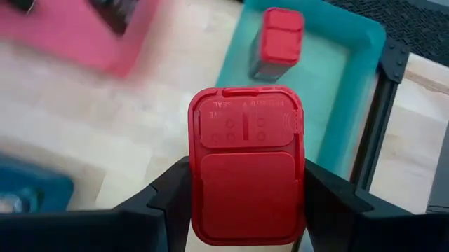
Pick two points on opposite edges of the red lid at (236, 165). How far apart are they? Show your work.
Physical size ≈ 4.6 cm
Edges: (191, 167), (304, 164)
Apparent size = √((304 - 191)² + (167 - 164)²) = 113 px
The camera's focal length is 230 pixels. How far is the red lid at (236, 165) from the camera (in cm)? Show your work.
Depth = focal length · physical size / apparent size = 230 · 4.6 / 113 = 9.4 cm
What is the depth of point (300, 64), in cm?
35.3
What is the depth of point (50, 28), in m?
0.323
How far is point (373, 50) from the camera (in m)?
0.311
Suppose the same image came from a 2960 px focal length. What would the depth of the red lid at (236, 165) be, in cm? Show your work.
Depth = focal length · physical size / apparent size = 2960 · 4.6 / 113 = 120.5 cm
